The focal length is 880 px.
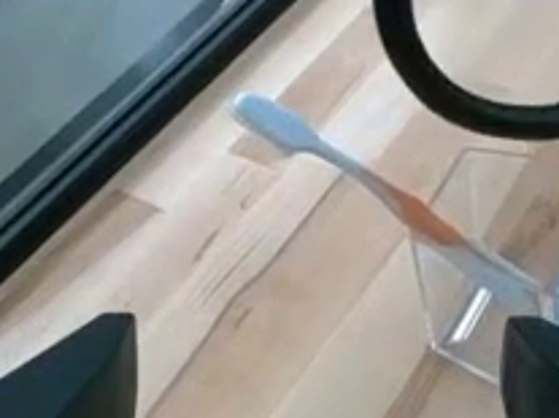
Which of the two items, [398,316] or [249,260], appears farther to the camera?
[249,260]

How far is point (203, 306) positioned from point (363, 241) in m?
0.088

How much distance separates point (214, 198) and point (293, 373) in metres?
0.131

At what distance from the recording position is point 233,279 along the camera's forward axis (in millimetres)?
452

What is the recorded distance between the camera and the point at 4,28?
2447 mm

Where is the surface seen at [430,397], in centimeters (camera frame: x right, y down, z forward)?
(6.4, 8.1, 38.1)

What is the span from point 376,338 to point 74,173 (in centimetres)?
21.5

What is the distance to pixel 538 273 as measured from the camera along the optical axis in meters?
0.414

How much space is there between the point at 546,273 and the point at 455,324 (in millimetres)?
51

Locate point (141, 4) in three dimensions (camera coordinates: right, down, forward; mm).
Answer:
(-379, -560, 2368)

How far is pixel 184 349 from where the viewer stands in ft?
1.405

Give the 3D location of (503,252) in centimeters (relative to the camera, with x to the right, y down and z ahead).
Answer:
(10.7, 2.1, 42.7)

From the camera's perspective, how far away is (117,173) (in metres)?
0.531

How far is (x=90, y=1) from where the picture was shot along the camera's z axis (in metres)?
2.441

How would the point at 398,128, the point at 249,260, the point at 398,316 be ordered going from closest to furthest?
the point at 398,316 < the point at 249,260 < the point at 398,128

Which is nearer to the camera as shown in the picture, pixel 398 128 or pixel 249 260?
pixel 249 260

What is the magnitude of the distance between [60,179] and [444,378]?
0.257m

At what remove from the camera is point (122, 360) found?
9.6 cm

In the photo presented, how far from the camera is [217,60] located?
0.577 m

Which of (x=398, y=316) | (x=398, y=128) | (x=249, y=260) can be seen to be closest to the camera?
(x=398, y=316)

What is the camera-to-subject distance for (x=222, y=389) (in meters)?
0.407

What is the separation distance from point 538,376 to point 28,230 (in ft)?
1.425
